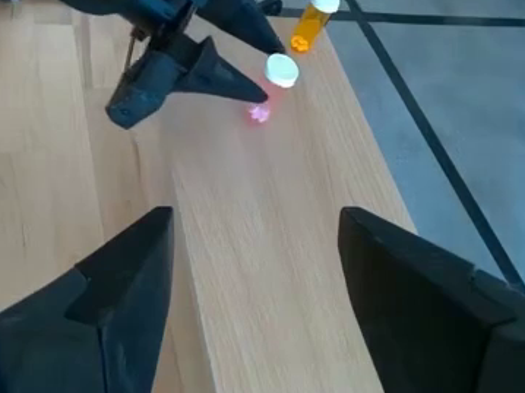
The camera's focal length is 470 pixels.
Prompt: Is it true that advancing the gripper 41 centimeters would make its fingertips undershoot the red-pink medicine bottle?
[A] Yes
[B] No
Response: B

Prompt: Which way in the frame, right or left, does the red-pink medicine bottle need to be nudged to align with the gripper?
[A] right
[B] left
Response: B

